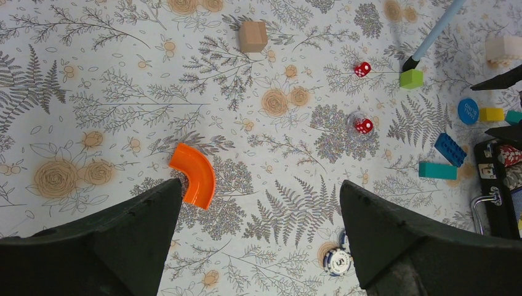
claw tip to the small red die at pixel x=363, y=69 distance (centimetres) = 34.3
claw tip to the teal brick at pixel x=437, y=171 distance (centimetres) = 43.9
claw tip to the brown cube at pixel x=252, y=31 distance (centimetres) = 26.1
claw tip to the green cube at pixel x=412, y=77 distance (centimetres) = 40.6
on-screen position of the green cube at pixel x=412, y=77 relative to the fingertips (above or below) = above
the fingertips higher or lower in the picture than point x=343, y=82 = lower
